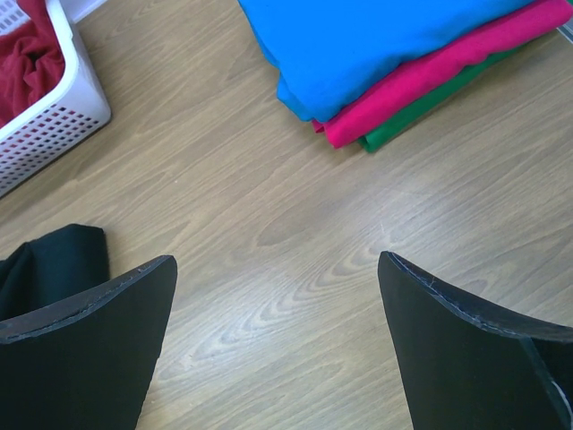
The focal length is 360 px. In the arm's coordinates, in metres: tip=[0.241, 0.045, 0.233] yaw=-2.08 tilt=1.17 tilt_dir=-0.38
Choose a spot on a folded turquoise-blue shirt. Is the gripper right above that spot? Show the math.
Folded turquoise-blue shirt: pixel (376, 45)
Where the gripper would land: (345, 294)
Gap right in the image ≈ 0.049 m
Gap up in the image ≈ 0.191 m
Image right, in the arm's axes = (cos(yaw), sin(yaw)) = (cos(-2.08), sin(-2.08)) = (-0.487, -0.873)
Image up, in the arm's axes = (-sin(yaw), cos(yaw)) = (0.873, -0.487)
Move = gap right × image right + gap up × image up = 0.049 × (-0.487, -0.873) + 0.191 × (0.873, -0.487) = (0.143, -0.136) m
Goal = tip + move = (0.241, 0.045) + (0.143, -0.136) = (0.384, -0.091) m
Length of the move = √(0.143² + (-0.136)²) = 0.197 m
Lined up (within 0.02 m)? 0.197 ≥ 0.02, so no
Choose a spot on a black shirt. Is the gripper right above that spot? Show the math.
Black shirt: pixel (54, 255)
Where the gripper would land: (345, 294)
Gap right in the image ≈ -0.305 m
Gap up in the image ≈ 0.044 m
Image right, in the arm's axes = (cos(yaw), sin(yaw)) = (cos(-2.08), sin(-2.08)) = (-0.487, -0.873)
Image up, in the arm's axes = (-sin(yaw), cos(yaw)) = (0.873, -0.487)
Move = gap right × image right + gap up × image up = -0.305 × (-0.487, -0.873) + 0.044 × (0.873, -0.487) = (0.187, 0.245) m
Goal = tip + move = (0.241, 0.045) + (0.187, 0.245) = (0.428, 0.290) m
Length of the move = √(0.187² + 0.245²) = 0.308 m
Lined up (within 0.02 m)? 0.308 ≥ 0.02, so no
